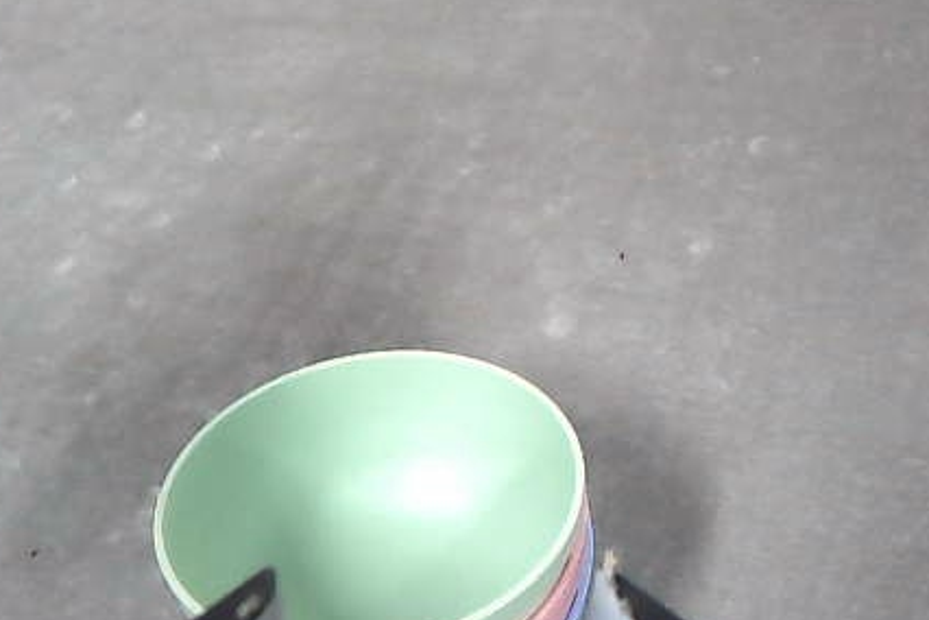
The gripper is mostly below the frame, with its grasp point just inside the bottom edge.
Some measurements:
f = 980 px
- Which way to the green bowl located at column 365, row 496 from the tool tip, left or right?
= left
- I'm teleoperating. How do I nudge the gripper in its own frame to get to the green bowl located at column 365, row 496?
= left 31 mm, then down 119 mm, then forward 265 mm
